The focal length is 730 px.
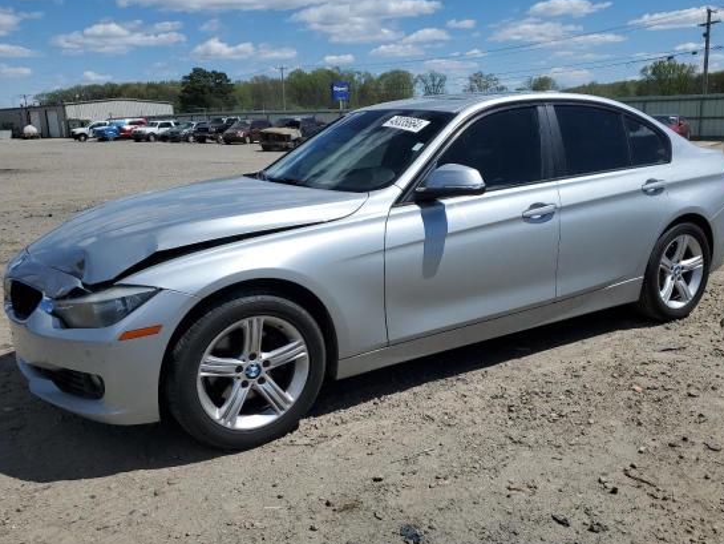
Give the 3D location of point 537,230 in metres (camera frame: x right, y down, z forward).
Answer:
(1.06, -0.25, 4.36)

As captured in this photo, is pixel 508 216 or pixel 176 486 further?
pixel 508 216

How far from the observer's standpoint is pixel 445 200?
160 inches

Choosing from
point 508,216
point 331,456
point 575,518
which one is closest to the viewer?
point 575,518

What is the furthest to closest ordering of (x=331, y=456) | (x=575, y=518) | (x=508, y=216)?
(x=508, y=216), (x=331, y=456), (x=575, y=518)

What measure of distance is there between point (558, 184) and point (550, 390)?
1.28 metres

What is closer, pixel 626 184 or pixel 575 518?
pixel 575 518

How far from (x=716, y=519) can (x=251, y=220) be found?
96.6 inches

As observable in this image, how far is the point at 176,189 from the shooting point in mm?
4720

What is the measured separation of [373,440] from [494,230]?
1.39 metres

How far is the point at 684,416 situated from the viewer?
383 centimetres

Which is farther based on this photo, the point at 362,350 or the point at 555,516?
the point at 362,350

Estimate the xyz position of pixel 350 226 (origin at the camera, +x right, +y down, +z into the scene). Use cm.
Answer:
(-6, -23, 377)

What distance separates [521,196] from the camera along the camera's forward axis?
4339 millimetres

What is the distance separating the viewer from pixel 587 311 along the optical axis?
4.84 meters

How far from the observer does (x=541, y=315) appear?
14.9 feet

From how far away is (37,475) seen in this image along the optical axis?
3.45 meters

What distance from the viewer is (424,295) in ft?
13.0

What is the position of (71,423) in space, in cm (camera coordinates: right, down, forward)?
(-156, 81, 396)

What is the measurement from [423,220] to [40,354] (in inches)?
79.7

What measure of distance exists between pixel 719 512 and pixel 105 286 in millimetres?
2823

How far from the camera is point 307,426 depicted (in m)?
3.89

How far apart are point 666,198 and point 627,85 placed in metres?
78.7
